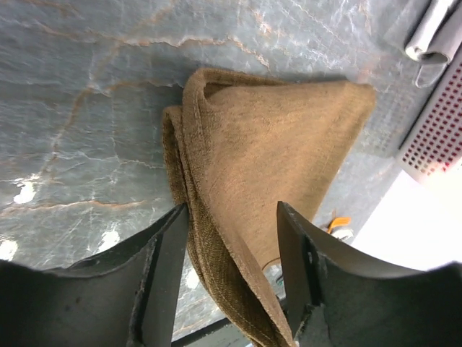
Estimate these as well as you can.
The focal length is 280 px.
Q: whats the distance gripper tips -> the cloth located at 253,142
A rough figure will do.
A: 0.06 meters
